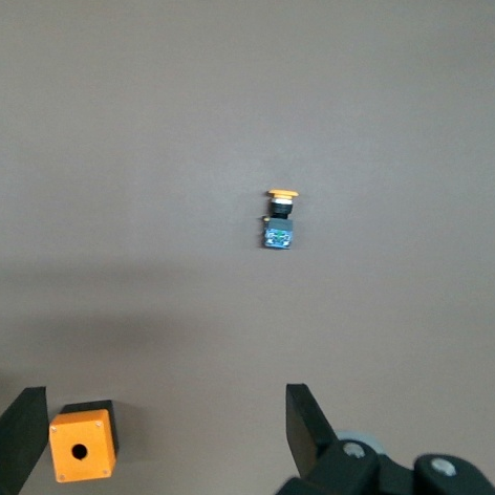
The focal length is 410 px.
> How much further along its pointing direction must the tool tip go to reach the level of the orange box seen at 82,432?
338 millimeters along the approach axis.
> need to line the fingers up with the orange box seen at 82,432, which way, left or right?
Left.
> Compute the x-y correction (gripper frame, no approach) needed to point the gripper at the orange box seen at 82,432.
Move 130 millimeters to the left and 225 millimeters down.
